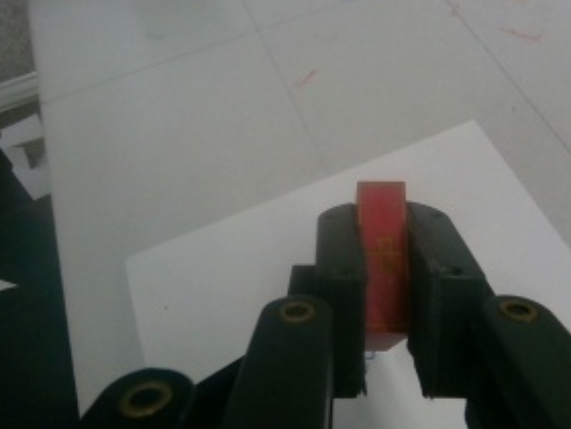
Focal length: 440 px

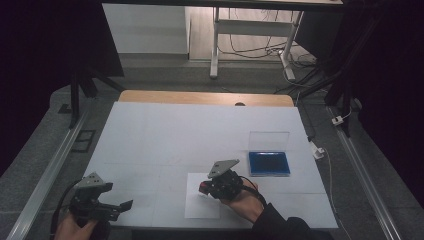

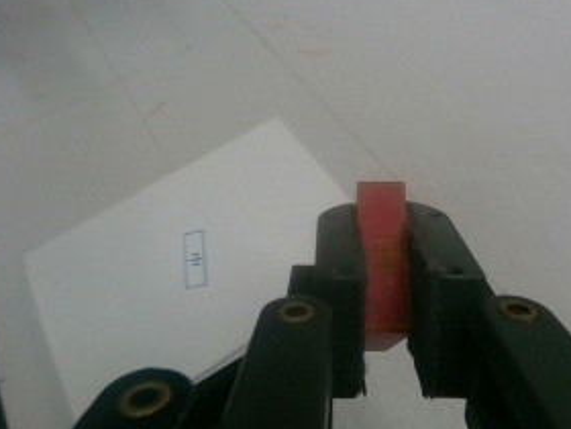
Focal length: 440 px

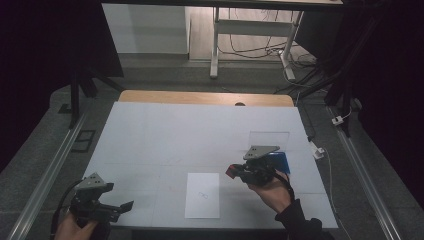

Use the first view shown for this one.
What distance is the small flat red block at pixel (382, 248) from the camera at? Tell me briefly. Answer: 9.4 centimetres or so.
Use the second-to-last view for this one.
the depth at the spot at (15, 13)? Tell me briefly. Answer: 35.6 centimetres from the camera.
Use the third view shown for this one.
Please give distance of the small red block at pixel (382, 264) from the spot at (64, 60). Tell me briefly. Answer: Around 30.3 centimetres, point to point.
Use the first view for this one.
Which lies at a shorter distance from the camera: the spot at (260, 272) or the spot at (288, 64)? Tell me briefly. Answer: Going with the spot at (260, 272).
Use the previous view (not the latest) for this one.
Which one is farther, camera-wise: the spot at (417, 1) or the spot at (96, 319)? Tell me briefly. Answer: I think the spot at (417, 1).
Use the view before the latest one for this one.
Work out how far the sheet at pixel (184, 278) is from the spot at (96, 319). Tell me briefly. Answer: Close to 4.2 centimetres.
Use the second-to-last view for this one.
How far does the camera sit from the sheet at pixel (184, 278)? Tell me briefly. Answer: 21.4 centimetres from the camera.
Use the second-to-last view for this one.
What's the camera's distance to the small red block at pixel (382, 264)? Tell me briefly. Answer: Roughly 9.2 centimetres.
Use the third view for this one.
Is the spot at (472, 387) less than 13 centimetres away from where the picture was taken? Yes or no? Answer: yes
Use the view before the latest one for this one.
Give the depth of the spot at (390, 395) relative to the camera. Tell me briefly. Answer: That's 16.9 centimetres.
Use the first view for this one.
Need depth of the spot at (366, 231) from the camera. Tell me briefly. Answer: Depth: 9.6 centimetres.
